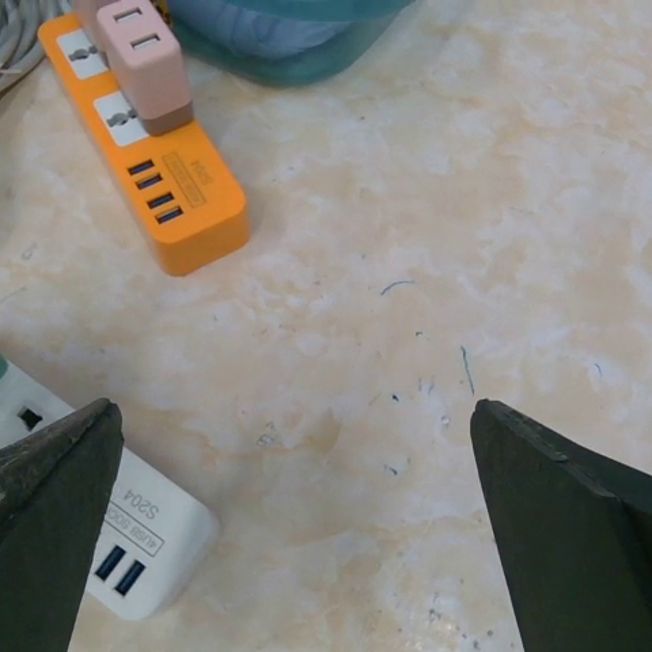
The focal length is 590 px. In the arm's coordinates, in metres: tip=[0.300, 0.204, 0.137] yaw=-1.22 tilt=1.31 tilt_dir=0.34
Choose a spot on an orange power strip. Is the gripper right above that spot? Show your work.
Orange power strip: pixel (178, 184)
Spot straight below the gripper: (295, 494)
Gap right in the image ≈ -0.058 m
Gap up in the image ≈ 0.137 m
Image right, in the arm's axes = (cos(yaw), sin(yaw)) = (cos(-1.22), sin(-1.22)) = (0.344, -0.939)
Image up, in the arm's axes = (-sin(yaw), cos(yaw)) = (0.939, 0.344)
Move = gap right · image right + gap up · image up = -0.058 · (0.344, -0.939) + 0.137 · (0.939, 0.344) = (0.109, 0.102) m
New position = tip + move = (0.300, 0.204) + (0.109, 0.102) = (0.409, 0.306) m
Distance to move = √(0.109² + 0.102²) = 0.149 m
Lined up (within 0.02 m)? 0.149 ≥ 0.02, so no
